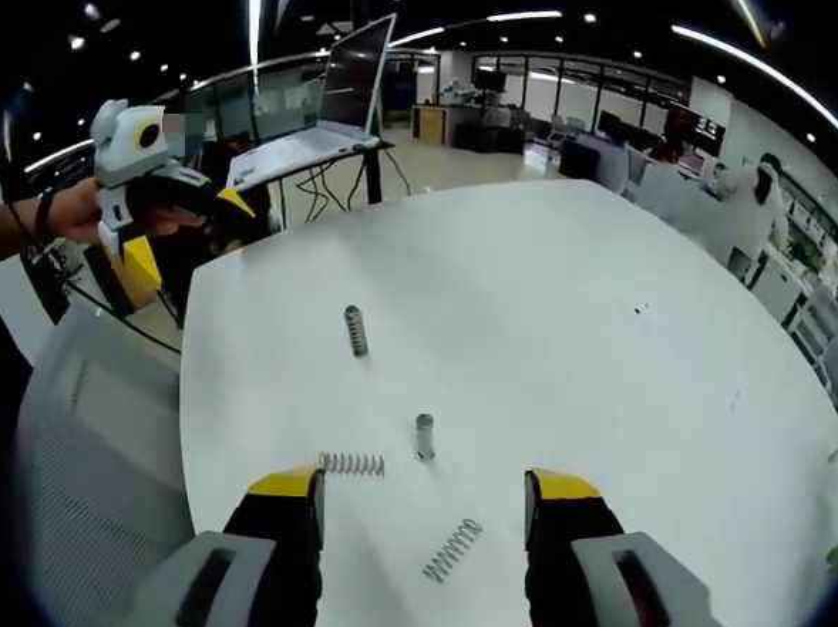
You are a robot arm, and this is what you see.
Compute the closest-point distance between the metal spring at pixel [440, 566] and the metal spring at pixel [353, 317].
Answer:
7.2 in.
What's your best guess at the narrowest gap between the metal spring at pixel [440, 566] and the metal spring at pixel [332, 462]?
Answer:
2.8 in.
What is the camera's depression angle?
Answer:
42°.
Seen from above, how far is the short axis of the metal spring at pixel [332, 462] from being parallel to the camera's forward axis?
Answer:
1°.
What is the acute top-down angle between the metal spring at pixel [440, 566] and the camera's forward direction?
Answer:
37°.
